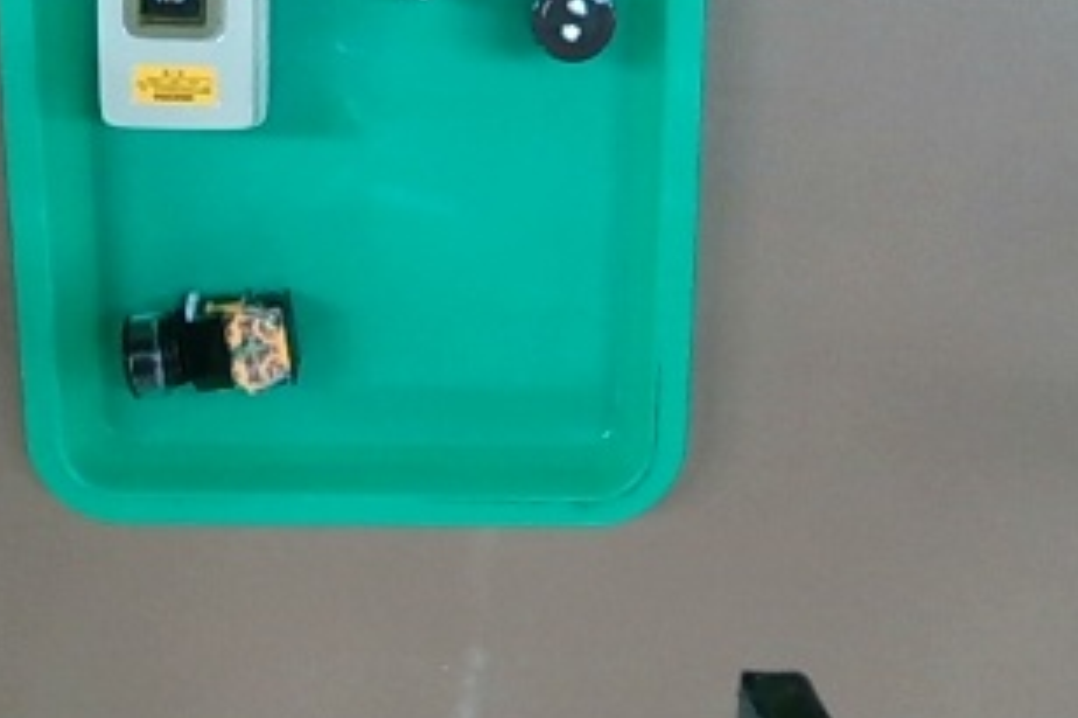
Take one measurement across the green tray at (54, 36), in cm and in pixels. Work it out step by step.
Real size ≈ 26.0 cm
Edges: (1, 92), (701, 92)
Size in the image = 701 - 1 = 700 px
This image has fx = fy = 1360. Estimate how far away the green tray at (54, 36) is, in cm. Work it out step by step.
Depth = focal length × real size / size in the image = 1360 × 26.0 / 700 = 50.5 cm
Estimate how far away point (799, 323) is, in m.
0.55
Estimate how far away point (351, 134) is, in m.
0.54
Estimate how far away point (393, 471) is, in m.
0.56
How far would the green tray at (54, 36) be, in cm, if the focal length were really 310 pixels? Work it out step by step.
Depth = focal length × real size / size in the image = 310 × 26.0 / 700 = 11.5 cm
